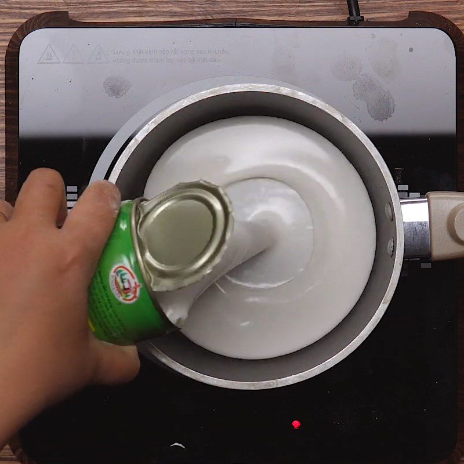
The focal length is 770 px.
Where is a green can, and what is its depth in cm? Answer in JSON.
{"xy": [156, 258], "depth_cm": 39.8}
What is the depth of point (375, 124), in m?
0.552
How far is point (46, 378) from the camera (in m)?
0.398
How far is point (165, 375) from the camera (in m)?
0.544
